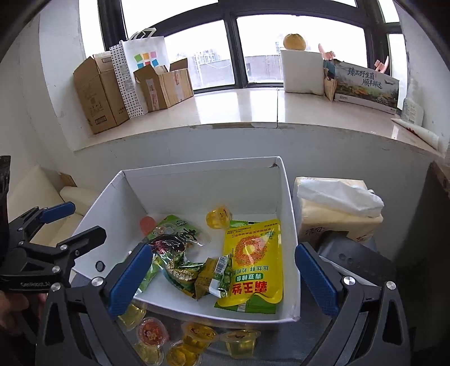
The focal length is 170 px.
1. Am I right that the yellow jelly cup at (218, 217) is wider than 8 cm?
no
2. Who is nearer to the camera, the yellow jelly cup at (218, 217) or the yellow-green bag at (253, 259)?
the yellow-green bag
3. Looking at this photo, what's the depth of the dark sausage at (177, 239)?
26.7 cm
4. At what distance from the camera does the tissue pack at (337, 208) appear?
17.5 cm
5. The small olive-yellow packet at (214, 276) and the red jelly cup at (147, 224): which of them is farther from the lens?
the red jelly cup
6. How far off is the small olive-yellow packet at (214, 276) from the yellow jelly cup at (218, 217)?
11.6 cm
